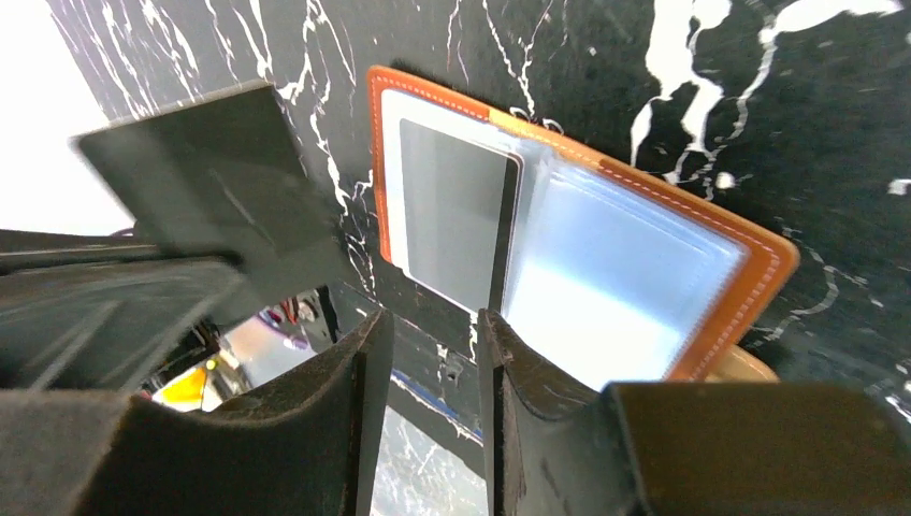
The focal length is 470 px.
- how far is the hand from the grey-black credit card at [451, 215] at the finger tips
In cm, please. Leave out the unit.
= 6
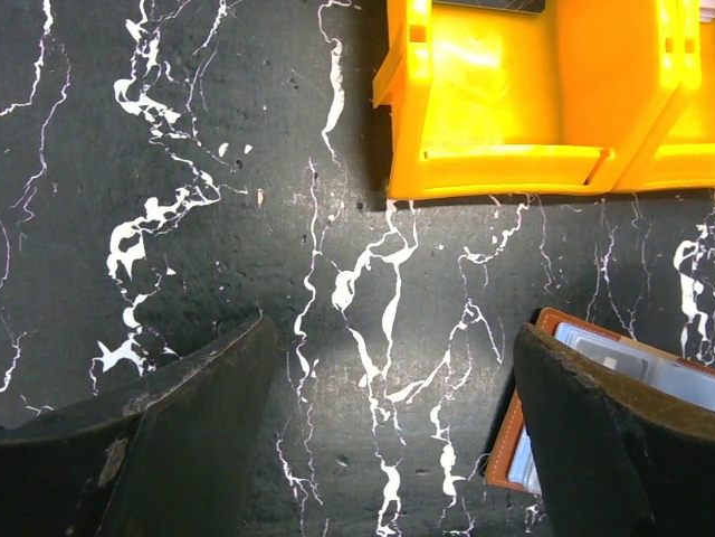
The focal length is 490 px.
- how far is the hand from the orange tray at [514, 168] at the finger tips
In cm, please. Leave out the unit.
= 12
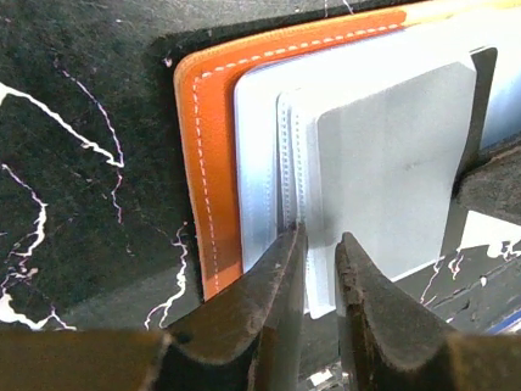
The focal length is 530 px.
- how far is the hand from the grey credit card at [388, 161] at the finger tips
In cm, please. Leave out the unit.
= 3
